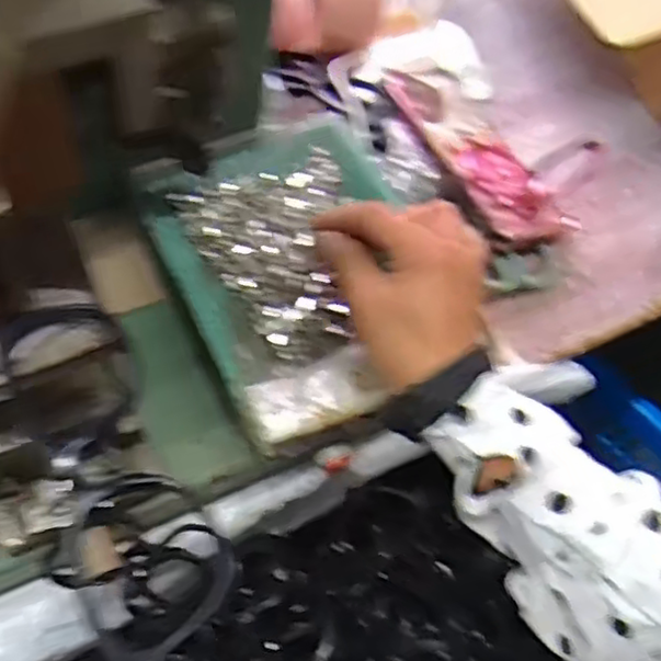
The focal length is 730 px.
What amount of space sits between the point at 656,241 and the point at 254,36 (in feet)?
1.146

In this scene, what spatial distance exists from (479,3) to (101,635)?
58.7 centimetres

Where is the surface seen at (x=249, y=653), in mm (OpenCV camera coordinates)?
(-49, 186, 418)

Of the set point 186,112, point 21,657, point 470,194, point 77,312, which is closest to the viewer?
point 77,312

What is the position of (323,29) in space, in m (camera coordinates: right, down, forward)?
(-0.009, -0.234, 0.568)

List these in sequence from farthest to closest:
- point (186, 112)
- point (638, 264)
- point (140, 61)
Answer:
1. point (638, 264)
2. point (186, 112)
3. point (140, 61)

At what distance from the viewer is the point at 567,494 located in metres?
0.346

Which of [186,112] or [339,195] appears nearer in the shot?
[186,112]

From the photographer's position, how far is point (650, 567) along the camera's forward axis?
0.325 m

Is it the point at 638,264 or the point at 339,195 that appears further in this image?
the point at 638,264

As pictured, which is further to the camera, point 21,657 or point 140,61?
point 21,657

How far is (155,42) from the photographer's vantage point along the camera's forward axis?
19.4 centimetres

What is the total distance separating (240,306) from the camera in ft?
1.356

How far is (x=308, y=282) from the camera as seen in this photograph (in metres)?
0.434

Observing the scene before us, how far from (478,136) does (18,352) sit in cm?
40.8

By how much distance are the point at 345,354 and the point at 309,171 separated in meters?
0.131

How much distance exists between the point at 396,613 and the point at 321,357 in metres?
0.322

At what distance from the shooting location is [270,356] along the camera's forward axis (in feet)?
1.319

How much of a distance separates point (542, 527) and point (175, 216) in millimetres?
261

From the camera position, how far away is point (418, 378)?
0.357m

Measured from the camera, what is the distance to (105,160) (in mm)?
419

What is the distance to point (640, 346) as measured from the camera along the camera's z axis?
4.616ft

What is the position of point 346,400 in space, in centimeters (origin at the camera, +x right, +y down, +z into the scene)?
(0.6, 3.6, 39.0)
